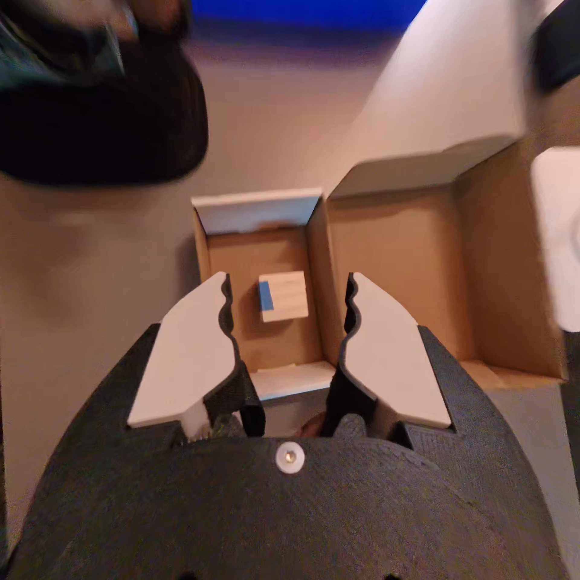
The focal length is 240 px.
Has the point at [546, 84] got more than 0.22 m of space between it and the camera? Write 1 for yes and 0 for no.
1
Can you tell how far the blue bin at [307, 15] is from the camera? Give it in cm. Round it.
25 cm or so.
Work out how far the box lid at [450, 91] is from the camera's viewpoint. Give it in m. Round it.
Depth: 0.29 m.
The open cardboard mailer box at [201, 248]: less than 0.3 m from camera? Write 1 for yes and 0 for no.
1
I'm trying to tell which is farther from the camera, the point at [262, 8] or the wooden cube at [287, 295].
the point at [262, 8]
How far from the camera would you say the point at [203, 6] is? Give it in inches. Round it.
I'd estimate 9 in.
